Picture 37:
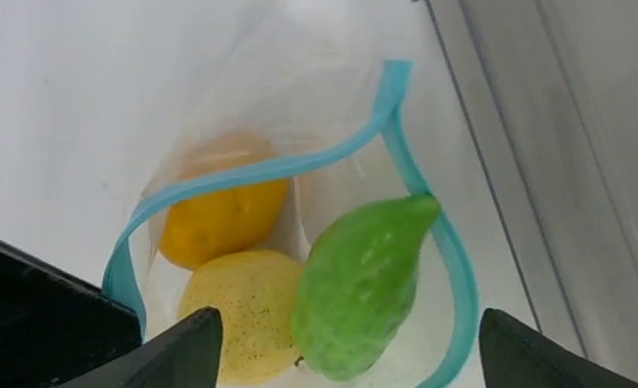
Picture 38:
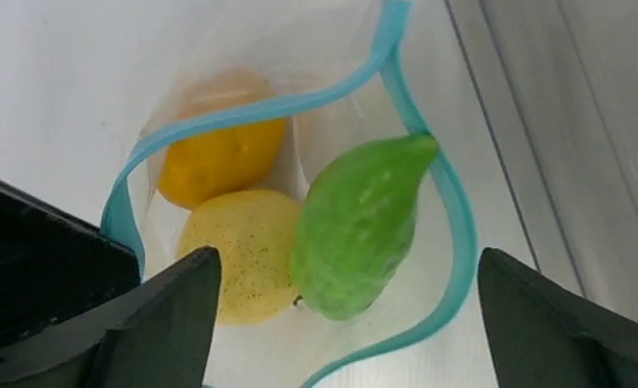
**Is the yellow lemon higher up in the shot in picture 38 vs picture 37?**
yes

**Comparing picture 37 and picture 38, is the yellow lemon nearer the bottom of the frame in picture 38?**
no

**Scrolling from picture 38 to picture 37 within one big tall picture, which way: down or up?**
up

